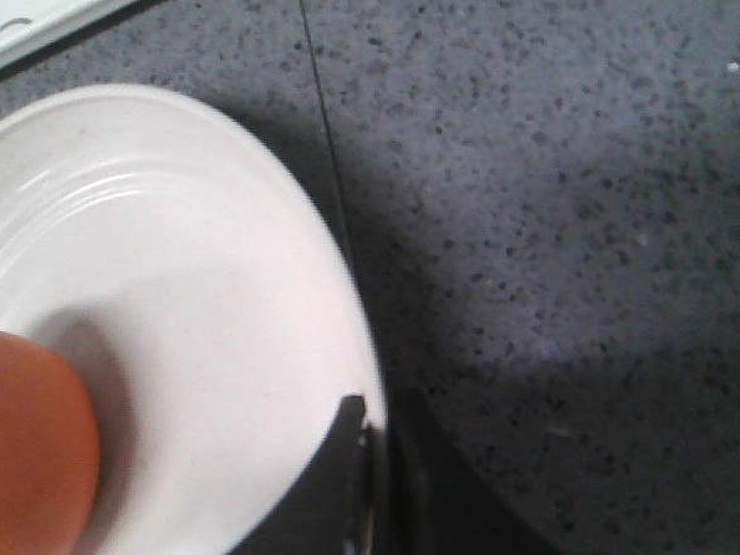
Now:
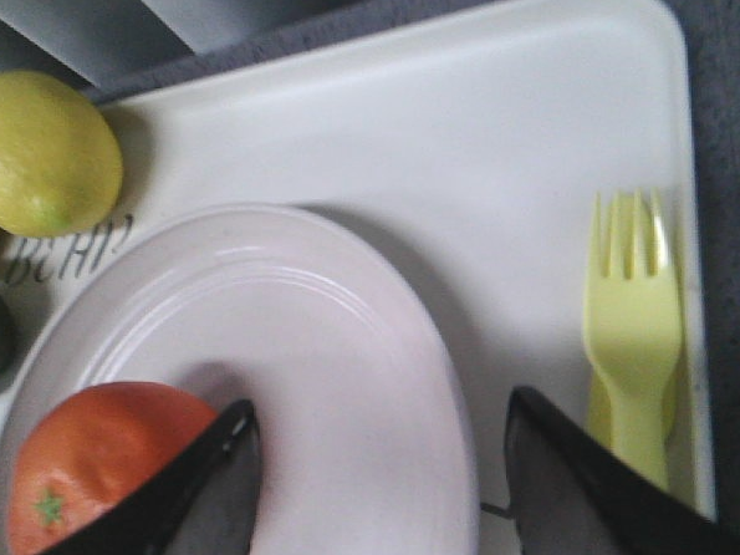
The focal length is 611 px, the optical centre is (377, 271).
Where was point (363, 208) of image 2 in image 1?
out of view
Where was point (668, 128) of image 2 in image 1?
out of view
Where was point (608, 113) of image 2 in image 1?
out of view
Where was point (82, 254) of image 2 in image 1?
out of view
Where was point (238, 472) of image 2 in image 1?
on the gripper
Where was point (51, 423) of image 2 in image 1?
out of view
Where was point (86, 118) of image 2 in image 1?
out of view
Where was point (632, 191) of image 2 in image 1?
out of view
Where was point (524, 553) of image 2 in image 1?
on the gripper
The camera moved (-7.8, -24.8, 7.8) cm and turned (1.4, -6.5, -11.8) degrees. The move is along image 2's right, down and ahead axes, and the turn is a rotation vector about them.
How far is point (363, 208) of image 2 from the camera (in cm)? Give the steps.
In image 1: out of view, so can't triangulate
Depth by eye: about 22.3 cm
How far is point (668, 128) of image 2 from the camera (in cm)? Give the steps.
In image 1: out of view, so can't triangulate
Depth by eye: about 17.6 cm
